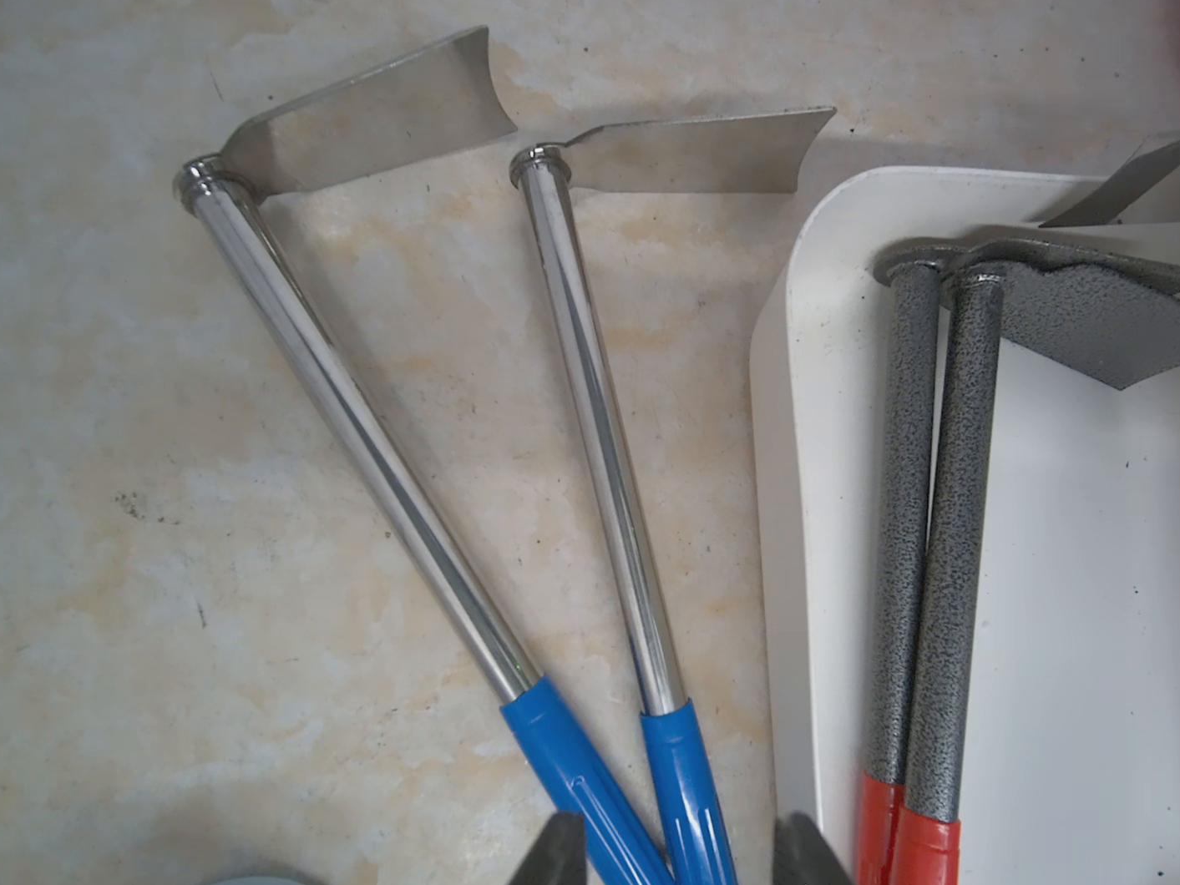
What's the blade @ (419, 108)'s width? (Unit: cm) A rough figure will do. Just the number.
4

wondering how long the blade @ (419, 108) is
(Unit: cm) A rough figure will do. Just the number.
11

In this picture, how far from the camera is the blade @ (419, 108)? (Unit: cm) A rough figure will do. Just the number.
24

